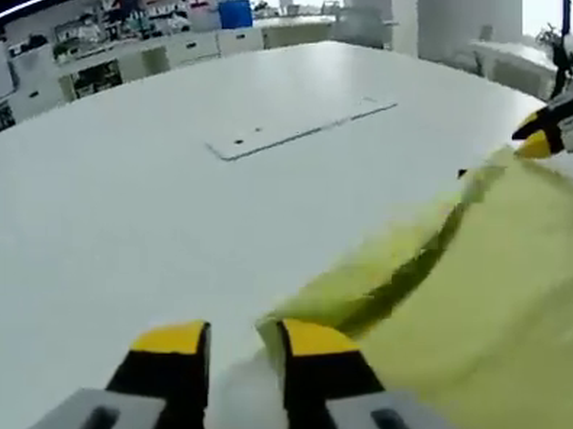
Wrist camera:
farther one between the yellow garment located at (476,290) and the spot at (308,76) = The spot at (308,76).
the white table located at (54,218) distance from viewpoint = 24.4 centimeters.
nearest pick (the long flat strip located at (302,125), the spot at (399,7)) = The long flat strip located at (302,125).
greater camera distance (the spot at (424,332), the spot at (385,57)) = The spot at (385,57).
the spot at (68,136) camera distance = 42.3 centimeters.
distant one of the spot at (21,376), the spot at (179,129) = The spot at (179,129).
